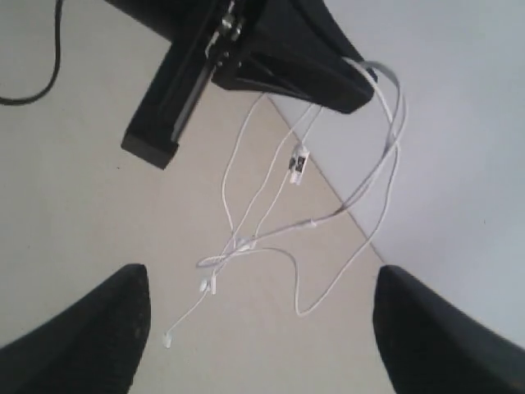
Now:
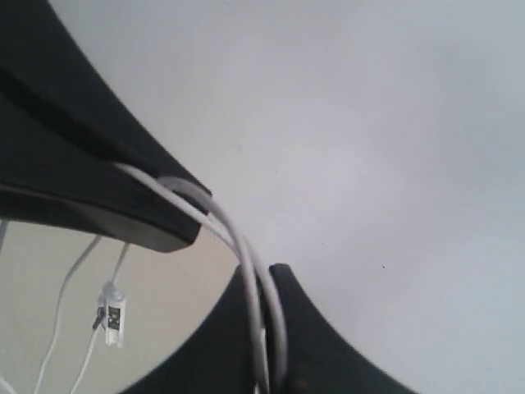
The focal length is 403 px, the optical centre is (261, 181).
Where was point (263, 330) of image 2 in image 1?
moved
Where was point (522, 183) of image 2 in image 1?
out of view
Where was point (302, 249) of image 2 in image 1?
[405, 203]
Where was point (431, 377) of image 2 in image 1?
[517, 322]
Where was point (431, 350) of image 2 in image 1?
[521, 298]
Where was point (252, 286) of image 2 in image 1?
moved
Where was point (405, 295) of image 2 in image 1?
[501, 249]
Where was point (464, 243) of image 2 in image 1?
out of view
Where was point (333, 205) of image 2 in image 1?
[439, 165]
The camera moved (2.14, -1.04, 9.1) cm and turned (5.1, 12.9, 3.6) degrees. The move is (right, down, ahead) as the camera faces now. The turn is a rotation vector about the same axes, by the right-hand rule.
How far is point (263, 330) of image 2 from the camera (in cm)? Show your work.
Same point in image 1: it moved, so can't triangulate
Estimated depth ≈ 11.2 cm
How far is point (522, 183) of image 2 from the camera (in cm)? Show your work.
Same point in image 1: out of view, so can't triangulate
Estimated depth ≈ 33.2 cm
